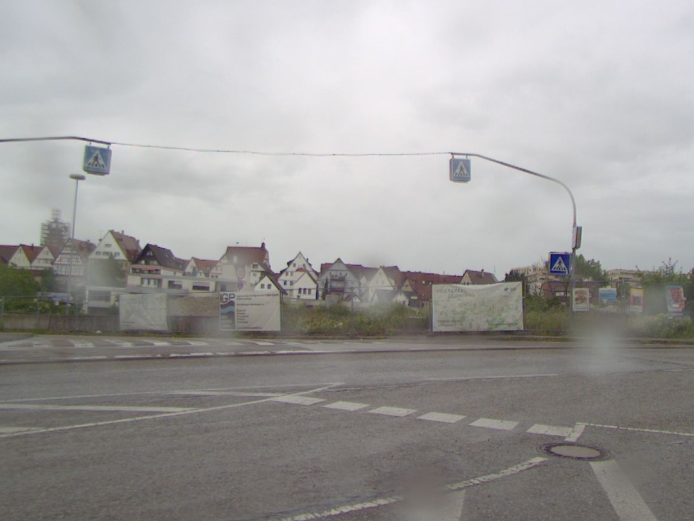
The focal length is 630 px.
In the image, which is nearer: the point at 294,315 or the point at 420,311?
the point at 420,311

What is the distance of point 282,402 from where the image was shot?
8.13 m

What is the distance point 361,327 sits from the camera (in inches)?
1039

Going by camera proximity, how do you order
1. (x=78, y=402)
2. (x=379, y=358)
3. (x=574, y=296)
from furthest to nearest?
(x=574, y=296) > (x=379, y=358) > (x=78, y=402)

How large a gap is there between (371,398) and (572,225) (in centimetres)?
1716

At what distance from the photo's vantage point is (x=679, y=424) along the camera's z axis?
23.5 ft

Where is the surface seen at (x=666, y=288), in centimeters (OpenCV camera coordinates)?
(1209, 102, 2371)

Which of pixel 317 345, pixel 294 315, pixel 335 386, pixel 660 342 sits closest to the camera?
pixel 335 386

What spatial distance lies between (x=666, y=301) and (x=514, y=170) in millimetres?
7376

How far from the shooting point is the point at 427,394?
884 cm

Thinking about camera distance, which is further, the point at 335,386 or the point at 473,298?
the point at 473,298

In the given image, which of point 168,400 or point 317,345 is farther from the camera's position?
point 317,345

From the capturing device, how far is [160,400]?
7.98 m

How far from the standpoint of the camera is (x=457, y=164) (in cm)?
2319

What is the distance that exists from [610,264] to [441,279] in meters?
6.29

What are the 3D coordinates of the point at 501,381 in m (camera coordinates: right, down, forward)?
(2.56, 1.92, 10.34)

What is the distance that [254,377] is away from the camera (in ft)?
34.3

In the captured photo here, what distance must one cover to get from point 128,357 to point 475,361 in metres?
6.87

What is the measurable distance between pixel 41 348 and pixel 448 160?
1484cm

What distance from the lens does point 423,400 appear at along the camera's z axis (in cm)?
851

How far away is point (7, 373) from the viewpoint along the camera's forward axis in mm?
10070

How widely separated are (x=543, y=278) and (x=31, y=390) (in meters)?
19.7

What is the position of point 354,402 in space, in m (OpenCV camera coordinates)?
(0.10, 1.76, 8.10)
